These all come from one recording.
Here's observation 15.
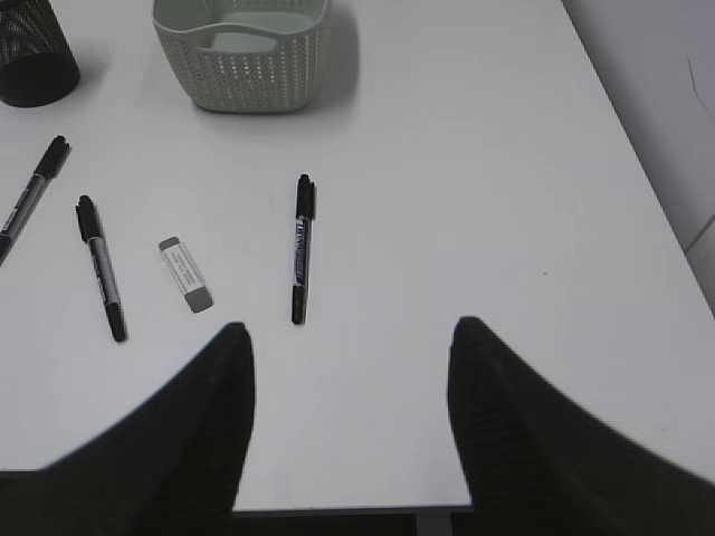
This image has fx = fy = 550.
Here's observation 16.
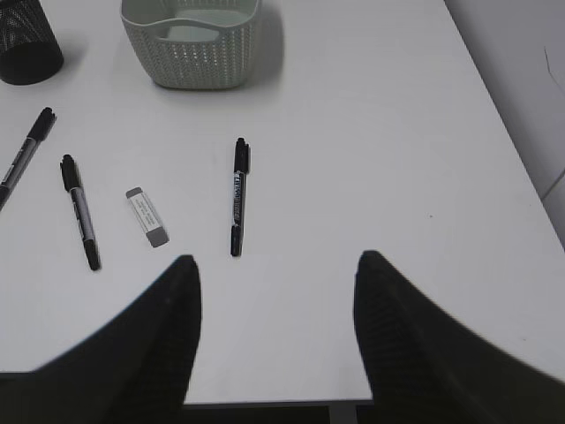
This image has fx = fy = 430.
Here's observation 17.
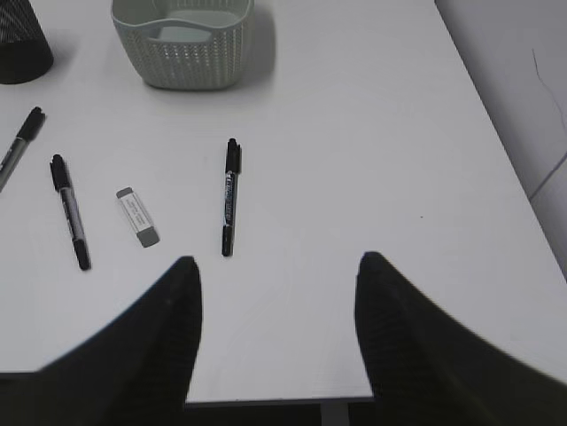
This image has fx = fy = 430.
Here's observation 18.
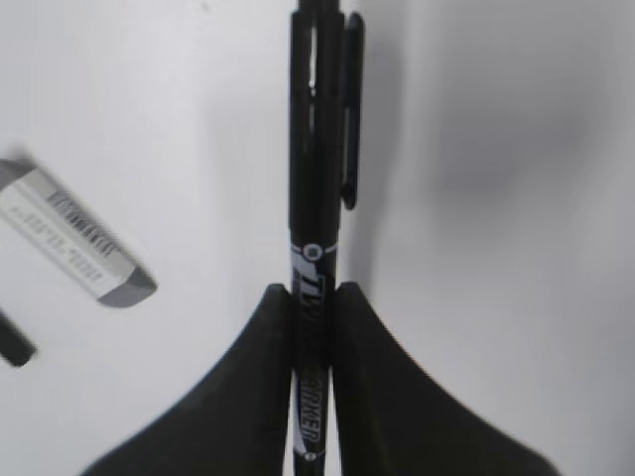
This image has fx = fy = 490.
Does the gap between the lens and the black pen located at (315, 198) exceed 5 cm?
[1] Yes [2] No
1
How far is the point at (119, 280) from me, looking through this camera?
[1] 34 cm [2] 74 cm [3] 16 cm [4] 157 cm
3
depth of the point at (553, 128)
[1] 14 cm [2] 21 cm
1
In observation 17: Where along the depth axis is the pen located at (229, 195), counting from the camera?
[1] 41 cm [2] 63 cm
1
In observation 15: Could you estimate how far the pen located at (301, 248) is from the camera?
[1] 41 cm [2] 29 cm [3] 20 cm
1
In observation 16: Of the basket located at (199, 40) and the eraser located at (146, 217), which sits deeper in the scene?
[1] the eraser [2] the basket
2
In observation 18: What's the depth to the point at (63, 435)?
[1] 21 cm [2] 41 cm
1
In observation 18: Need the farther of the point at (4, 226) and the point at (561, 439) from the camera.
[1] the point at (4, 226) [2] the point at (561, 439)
2
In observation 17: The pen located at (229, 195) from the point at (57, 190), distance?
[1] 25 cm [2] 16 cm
2
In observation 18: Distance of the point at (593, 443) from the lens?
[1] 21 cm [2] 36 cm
1
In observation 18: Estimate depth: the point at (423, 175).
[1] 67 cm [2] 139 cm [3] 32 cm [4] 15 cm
4
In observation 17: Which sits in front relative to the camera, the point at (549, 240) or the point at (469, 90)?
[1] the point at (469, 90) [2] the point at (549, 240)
2
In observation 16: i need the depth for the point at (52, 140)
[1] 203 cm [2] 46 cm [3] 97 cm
2
